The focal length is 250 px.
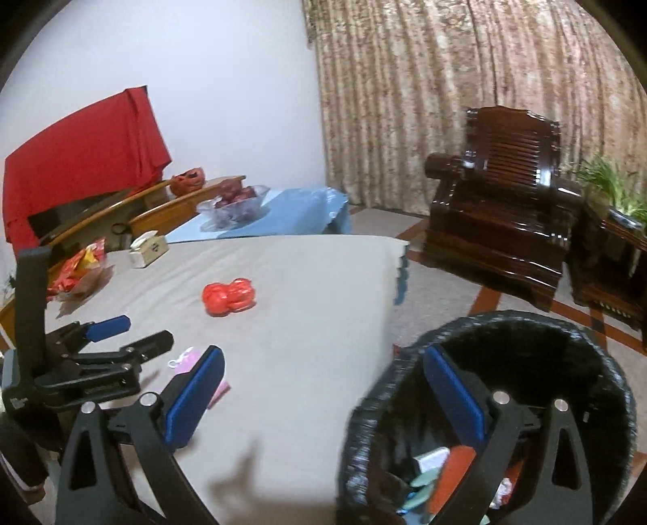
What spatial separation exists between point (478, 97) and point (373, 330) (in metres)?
1.92

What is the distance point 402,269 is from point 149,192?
1.35m

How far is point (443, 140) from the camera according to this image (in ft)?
5.33

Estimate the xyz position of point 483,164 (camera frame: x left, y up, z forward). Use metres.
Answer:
(-1.069, 0.742, 1.282)

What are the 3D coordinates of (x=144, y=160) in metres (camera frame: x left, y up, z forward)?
(1.005, 0.646, 1.016)

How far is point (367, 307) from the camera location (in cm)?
35.2

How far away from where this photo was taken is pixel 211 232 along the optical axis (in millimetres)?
743

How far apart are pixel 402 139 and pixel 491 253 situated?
4.553ft

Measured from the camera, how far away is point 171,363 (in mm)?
289

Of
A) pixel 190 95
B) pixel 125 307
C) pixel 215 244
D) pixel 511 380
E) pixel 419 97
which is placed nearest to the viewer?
pixel 511 380

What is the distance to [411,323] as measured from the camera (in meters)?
0.99

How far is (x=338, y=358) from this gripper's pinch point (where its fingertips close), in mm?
163

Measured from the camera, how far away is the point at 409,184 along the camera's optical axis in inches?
79.92

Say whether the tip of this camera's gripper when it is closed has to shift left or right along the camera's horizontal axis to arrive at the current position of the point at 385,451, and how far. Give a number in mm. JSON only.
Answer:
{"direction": "right", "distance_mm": 57}

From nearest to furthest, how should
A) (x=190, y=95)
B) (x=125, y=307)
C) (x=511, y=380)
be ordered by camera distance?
(x=511, y=380) → (x=125, y=307) → (x=190, y=95)

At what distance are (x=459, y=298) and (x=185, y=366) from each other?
1.15m

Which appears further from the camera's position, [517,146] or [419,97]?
[419,97]

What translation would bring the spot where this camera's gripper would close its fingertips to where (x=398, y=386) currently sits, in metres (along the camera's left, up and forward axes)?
(-0.068, -0.065, 0.075)

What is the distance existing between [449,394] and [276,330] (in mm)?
277

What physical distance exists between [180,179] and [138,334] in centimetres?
130.5

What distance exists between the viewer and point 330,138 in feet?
7.70

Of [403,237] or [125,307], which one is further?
[403,237]

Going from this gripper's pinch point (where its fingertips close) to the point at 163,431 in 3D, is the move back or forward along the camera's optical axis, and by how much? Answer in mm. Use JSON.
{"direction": "back", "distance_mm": 74}

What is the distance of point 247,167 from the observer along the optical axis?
1.90 meters

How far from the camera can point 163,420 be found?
0.191 ft

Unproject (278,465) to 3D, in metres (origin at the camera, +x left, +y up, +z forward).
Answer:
(0.040, -0.169, 0.172)

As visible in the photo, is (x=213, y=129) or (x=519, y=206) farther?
(x=213, y=129)
